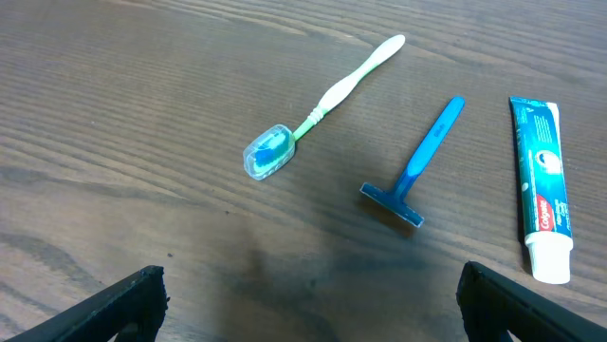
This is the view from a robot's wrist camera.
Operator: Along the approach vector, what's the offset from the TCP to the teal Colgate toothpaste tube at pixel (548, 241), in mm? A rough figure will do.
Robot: 65
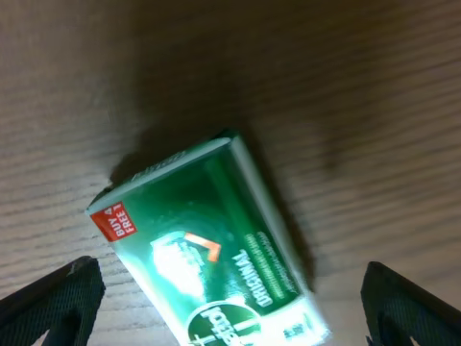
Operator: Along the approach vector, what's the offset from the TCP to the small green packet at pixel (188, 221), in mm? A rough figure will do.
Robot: 9
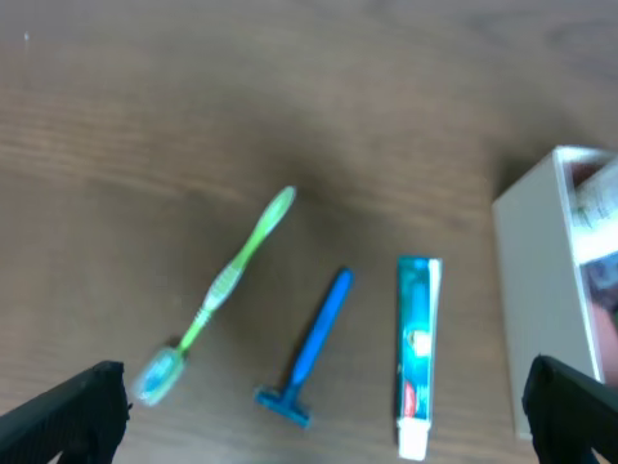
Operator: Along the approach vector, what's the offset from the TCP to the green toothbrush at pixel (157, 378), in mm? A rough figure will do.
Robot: 133
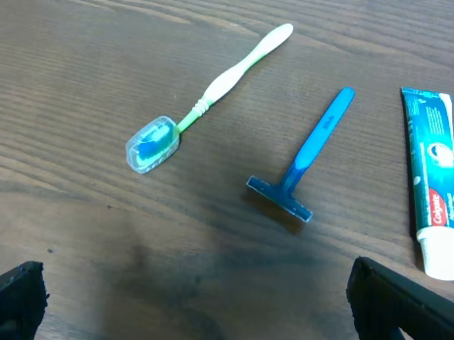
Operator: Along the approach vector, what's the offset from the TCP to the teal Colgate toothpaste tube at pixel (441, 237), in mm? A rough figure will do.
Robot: 65
